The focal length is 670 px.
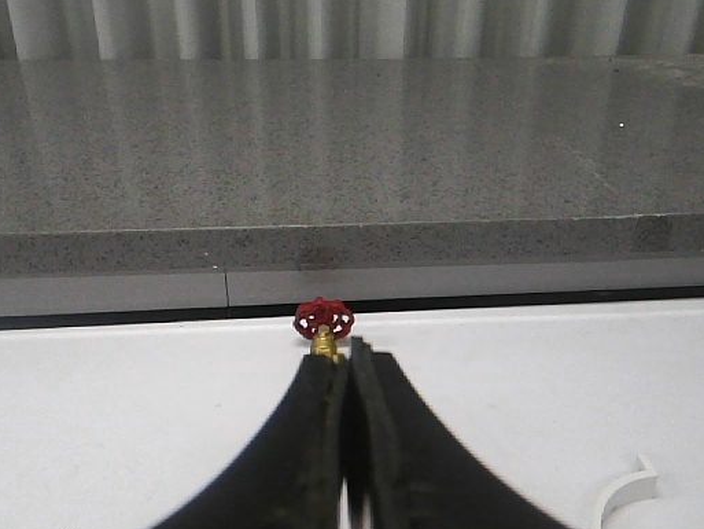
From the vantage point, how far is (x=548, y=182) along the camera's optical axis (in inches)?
25.88

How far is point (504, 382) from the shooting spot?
548mm

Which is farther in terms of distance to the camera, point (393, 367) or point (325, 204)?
point (325, 204)

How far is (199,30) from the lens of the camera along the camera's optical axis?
107.8 centimetres

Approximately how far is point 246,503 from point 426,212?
538mm

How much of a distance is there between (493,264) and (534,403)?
0.141m

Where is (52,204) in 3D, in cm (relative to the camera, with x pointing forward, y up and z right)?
(61.4, 5.5, -27.3)

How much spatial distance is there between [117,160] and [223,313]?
215 millimetres

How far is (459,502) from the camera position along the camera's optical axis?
7.5 cm

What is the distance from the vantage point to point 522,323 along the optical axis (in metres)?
0.619

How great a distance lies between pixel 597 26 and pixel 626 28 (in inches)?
2.09

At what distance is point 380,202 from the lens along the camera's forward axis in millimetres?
619

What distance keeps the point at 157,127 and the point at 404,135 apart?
0.980 feet

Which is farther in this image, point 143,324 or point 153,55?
point 153,55

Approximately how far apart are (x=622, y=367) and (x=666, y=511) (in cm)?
14.4

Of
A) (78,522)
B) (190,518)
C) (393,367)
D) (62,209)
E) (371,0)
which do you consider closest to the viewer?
(190,518)

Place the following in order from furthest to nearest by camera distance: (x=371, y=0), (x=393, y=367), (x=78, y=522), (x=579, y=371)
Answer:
(x=371, y=0) → (x=579, y=371) → (x=78, y=522) → (x=393, y=367)

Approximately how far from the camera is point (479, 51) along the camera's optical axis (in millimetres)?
1145

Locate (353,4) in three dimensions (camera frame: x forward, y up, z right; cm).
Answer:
(108.9, 42.3, 0.2)

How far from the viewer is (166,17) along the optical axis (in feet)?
3.539

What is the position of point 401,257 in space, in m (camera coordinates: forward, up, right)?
(0.602, 0.006, 0.044)

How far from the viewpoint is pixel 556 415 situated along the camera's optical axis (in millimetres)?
515

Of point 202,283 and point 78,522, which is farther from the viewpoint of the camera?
point 202,283
